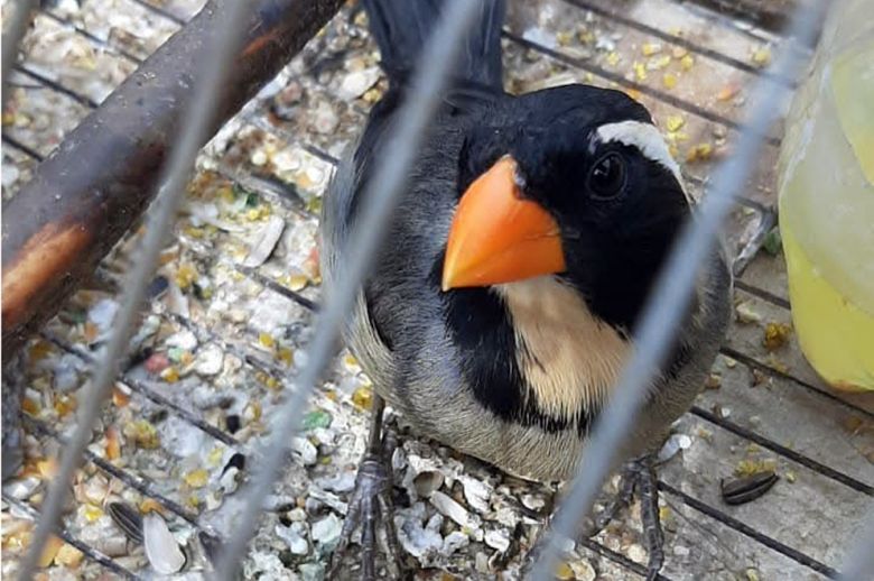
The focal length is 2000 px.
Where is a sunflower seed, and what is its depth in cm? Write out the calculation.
Position in the image: (747, 487)
Opposite edges: (723, 496), (778, 477)
Apparent size = √((778 − 723)² + (496 − 477)²) = 58 px
Real size ≈ 1.1 cm
Depth = focal length × real size ÷ apparent size = 2000 × 1.1 ÷ 58 = 37.9 cm
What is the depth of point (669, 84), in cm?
43.3
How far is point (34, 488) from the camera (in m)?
0.373
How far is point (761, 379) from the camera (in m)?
0.394
